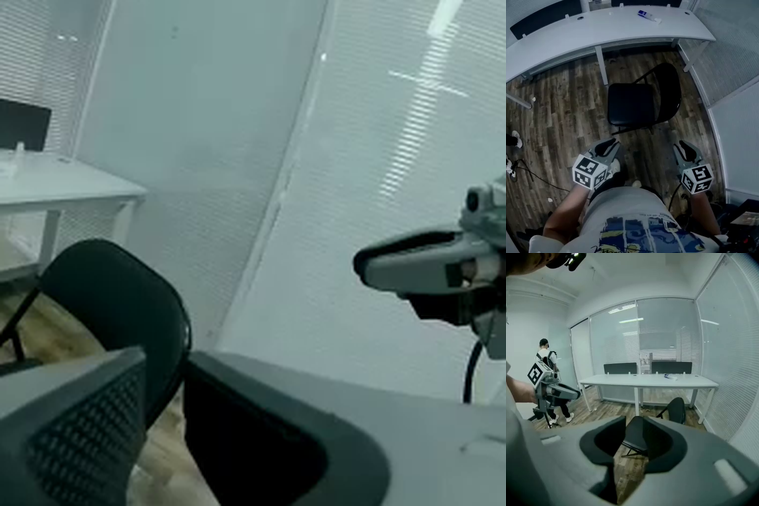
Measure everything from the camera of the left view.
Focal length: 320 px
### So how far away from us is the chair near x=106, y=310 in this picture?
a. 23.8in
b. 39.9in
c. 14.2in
a.

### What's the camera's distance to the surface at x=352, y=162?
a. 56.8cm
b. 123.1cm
b.

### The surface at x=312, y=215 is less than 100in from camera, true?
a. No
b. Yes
b.

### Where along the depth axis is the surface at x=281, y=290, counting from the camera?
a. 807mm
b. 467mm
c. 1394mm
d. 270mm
c.

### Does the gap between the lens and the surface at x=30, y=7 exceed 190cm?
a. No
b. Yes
a.

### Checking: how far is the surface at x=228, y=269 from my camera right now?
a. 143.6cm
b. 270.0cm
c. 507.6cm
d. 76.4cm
a.

